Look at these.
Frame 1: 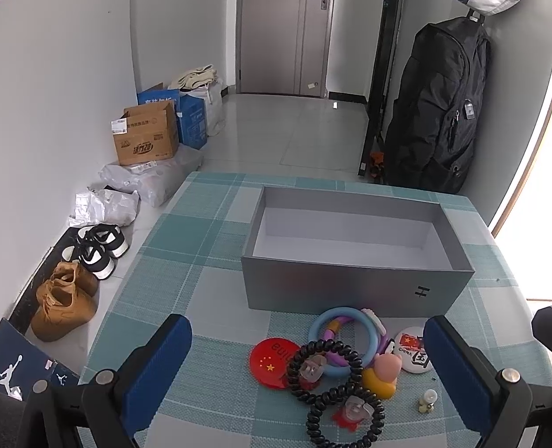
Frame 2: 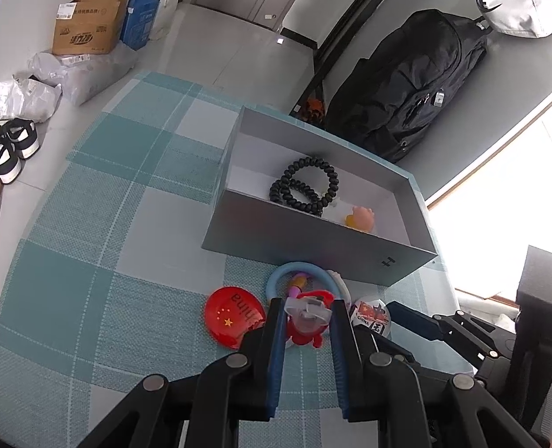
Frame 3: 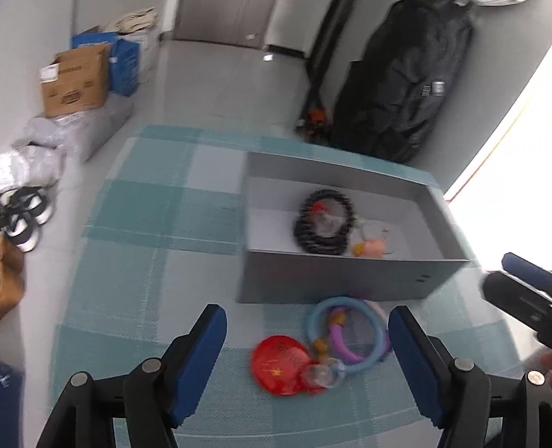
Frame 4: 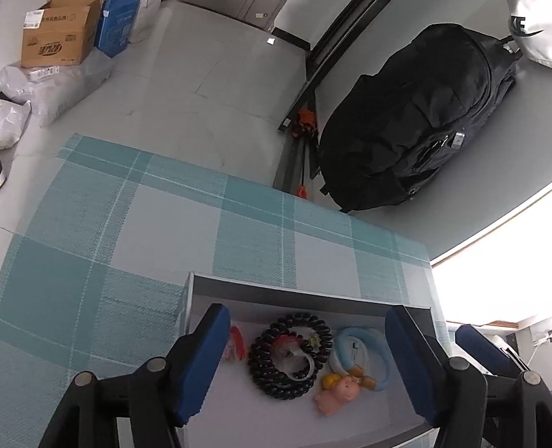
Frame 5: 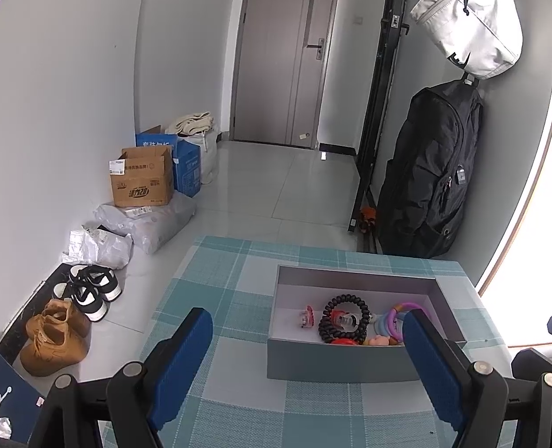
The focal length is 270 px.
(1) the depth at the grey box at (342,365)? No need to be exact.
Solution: The grey box at (342,365) sits about 20cm away.
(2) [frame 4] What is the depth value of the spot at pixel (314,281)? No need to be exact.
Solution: Close to 23cm.
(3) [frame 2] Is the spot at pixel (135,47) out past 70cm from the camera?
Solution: Yep
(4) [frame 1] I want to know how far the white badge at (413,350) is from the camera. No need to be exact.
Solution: Somewhere near 18cm.
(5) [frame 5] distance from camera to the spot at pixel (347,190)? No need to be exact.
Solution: I'd say 175cm.
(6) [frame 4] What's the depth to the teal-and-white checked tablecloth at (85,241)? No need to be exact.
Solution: Its depth is about 15cm.
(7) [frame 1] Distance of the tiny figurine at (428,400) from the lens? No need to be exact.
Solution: I'd estimate 14cm.
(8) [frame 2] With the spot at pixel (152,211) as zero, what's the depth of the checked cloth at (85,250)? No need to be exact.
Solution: That's about -4cm.
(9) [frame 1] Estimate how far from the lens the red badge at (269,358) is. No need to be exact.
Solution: About 18cm.
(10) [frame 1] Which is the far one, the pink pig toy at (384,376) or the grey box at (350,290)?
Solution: That would be the grey box.
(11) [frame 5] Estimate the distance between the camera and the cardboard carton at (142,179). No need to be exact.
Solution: Roughly 104cm from the viewpoint.
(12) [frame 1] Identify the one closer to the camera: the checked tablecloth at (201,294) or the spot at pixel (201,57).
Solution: Should be the checked tablecloth at (201,294).
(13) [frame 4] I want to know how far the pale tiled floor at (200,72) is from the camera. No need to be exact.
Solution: Close to 110cm.
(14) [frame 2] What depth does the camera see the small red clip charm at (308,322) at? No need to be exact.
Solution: Its depth is about 11cm.
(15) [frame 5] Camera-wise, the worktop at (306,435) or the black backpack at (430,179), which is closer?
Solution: The closer one is the worktop.
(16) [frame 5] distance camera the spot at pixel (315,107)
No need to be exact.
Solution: Around 234cm.
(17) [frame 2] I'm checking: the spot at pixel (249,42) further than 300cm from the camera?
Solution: Nope
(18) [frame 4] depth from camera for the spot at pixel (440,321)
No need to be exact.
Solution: The spot at pixel (440,321) sits about 27cm away.
